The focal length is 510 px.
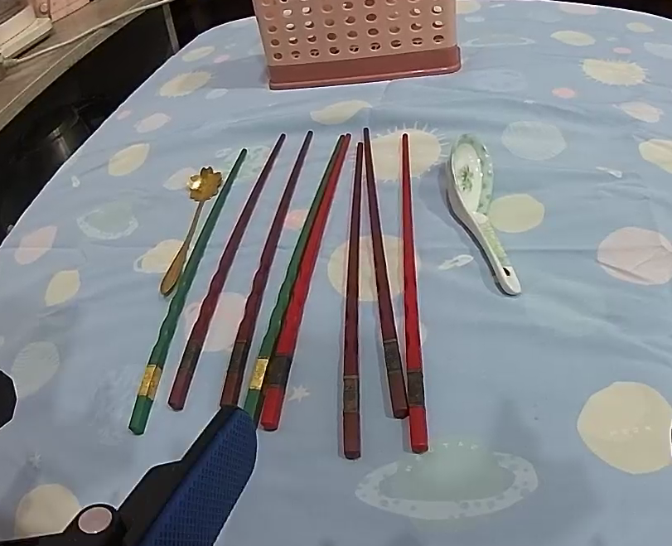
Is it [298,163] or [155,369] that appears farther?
[298,163]

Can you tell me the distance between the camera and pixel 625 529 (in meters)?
0.163

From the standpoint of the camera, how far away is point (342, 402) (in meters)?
0.238

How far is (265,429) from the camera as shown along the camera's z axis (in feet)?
0.772

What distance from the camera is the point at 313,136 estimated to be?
0.398 metres

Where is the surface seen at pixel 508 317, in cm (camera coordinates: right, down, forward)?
(8.6, 2.3, 24.7)

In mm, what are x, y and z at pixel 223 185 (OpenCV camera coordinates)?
(-87, -65, 380)

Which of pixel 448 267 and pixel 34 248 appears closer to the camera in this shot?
pixel 448 267

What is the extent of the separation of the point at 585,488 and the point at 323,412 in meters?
0.122

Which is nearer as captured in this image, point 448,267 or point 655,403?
point 655,403

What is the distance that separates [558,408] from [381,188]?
18.7 centimetres

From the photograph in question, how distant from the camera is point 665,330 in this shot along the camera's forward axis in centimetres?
21.7

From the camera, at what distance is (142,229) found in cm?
36.4

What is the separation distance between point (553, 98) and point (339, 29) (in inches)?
7.74

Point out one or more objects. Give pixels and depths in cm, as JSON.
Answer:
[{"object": "white ceramic spoon", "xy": [481, 206], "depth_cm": 30.3}]

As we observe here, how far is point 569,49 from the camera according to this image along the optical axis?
442mm

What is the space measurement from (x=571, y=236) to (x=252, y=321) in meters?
0.187

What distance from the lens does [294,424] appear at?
23.5 centimetres
